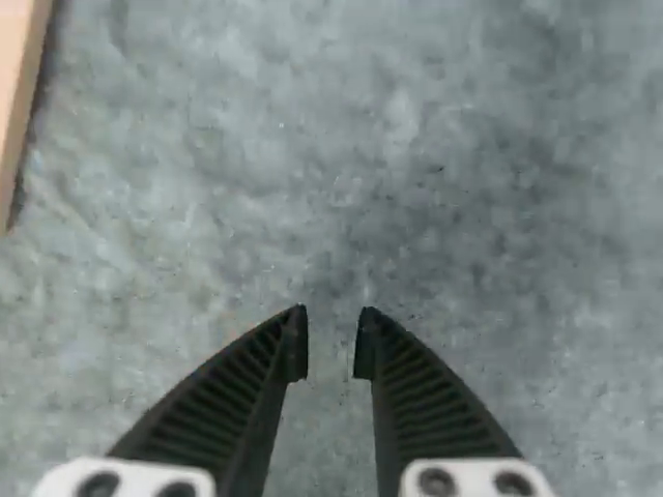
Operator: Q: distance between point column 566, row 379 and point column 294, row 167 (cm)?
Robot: 11.1 cm
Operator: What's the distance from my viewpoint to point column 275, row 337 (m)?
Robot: 0.114 m
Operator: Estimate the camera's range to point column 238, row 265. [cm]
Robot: 13.9 cm
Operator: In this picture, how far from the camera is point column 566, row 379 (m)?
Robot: 0.153 m
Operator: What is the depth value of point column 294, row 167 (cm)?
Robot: 13.8 cm
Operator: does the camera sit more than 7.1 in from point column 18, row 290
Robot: No
